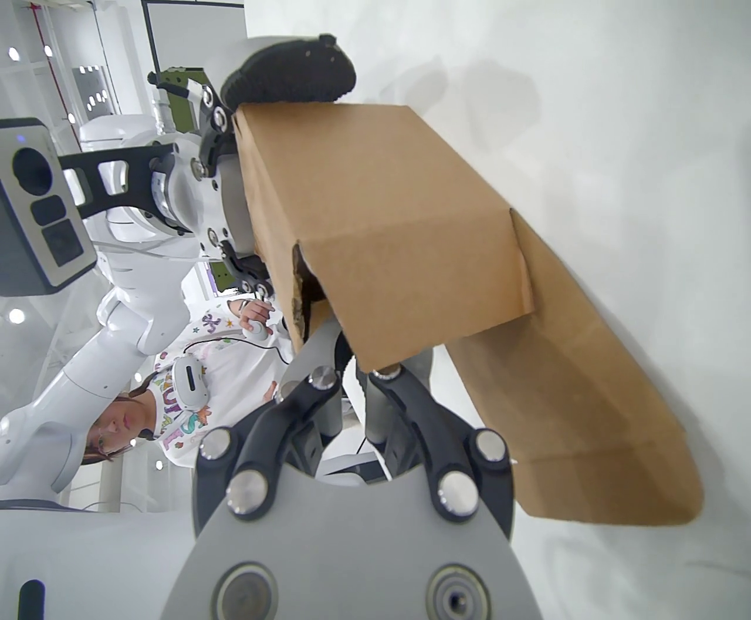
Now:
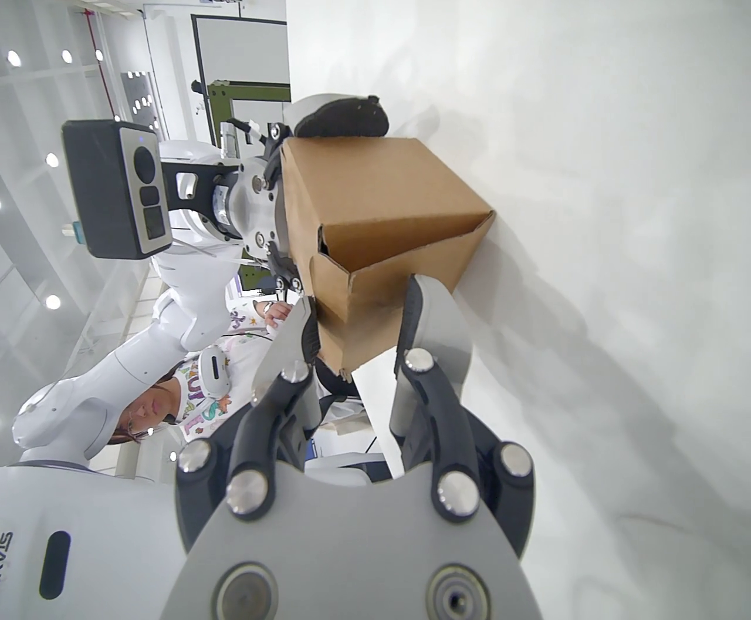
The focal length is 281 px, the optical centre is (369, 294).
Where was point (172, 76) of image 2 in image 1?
[127, 68]
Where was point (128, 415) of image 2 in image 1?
[97, 433]
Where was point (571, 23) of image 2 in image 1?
out of view
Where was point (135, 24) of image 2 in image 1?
[85, 16]
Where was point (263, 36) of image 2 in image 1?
[219, 18]
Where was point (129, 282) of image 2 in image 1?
[96, 287]
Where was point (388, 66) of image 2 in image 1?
[363, 20]
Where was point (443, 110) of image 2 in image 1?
[439, 66]
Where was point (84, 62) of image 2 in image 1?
[32, 59]
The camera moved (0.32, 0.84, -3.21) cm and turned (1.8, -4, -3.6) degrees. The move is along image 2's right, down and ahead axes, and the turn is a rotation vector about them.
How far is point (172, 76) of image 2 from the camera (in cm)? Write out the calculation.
In image 1: (127, 68)
Lens distortion: too large to triangulate
Estimated depth ≈ 474.9 cm
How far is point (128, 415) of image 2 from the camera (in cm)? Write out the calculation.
In image 1: (97, 433)
Lens distortion: too large to triangulate
Estimated depth ≈ 69.8 cm
